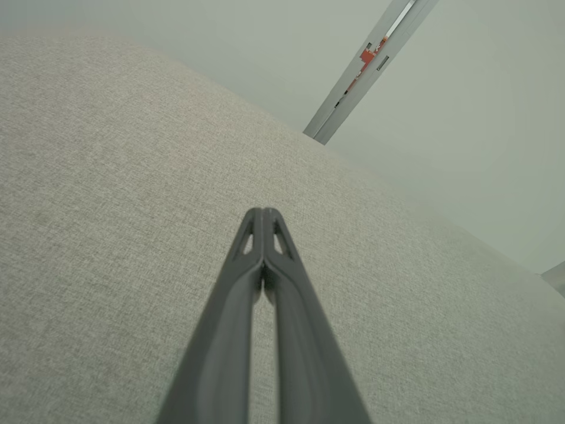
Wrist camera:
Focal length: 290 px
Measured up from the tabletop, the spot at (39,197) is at 0.0 cm.
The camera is 16.5 cm above the tabletop.
